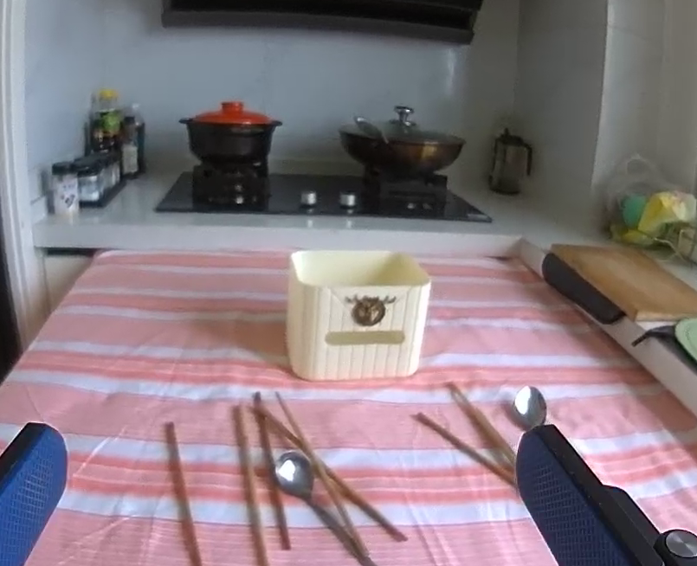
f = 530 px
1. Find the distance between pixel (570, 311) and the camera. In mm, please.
About 903 mm from the camera.
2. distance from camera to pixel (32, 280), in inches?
It's 37.7 in away.
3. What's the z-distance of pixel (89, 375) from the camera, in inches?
I'd estimate 23.2 in.
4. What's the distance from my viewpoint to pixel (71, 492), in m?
It's roughly 0.414 m from the lens.
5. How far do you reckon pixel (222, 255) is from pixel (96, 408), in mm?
Roughly 517 mm in a straight line.
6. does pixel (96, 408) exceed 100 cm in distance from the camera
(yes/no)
no
